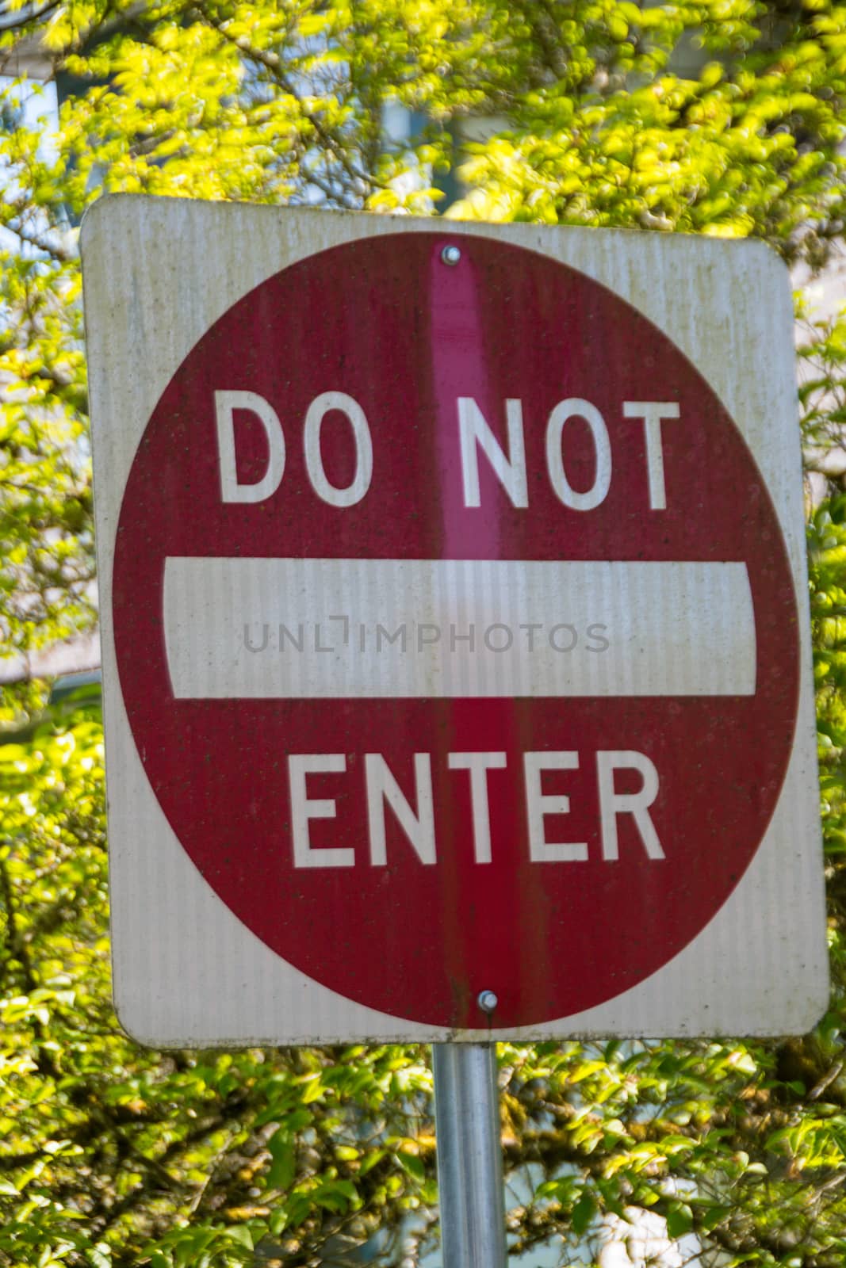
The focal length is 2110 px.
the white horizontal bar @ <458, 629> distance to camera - 194.5 cm
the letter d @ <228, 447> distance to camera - 194.3 cm
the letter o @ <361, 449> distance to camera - 196.9 cm
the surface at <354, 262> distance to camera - 204.0 cm
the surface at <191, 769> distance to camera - 188.9 cm
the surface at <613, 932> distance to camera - 195.1 cm
